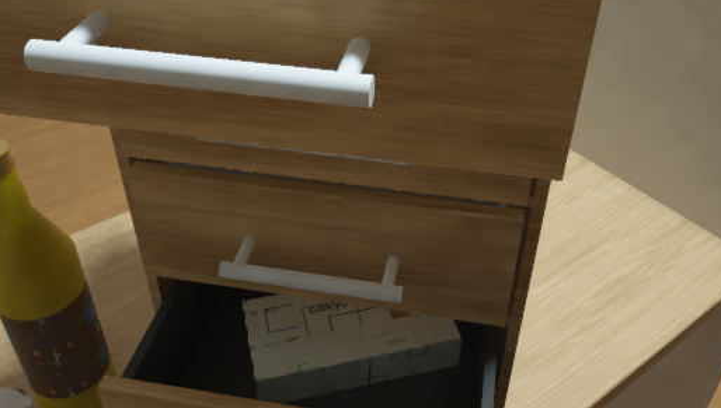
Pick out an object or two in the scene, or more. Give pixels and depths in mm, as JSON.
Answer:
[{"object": "bottle", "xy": [39, 292], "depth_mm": 619}, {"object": "box", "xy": [340, 345], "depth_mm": 601}]

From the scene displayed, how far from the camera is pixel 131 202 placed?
52.9 centimetres

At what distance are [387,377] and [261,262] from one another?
0.165m

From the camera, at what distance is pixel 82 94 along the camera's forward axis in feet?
1.001

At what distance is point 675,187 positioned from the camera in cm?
95.8

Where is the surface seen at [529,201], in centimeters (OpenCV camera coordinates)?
(10.7, -0.2, 45.9)

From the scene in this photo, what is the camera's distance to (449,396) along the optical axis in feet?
1.989

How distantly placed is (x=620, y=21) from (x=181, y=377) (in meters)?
0.685

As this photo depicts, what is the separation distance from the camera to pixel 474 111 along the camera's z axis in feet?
0.896

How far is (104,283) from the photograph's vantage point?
2.865 feet

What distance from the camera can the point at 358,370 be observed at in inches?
23.60

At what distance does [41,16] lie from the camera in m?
0.284

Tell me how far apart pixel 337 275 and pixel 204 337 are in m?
0.194

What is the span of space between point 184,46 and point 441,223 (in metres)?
0.235

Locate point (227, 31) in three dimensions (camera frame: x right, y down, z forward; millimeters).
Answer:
(-49, -64, 272)
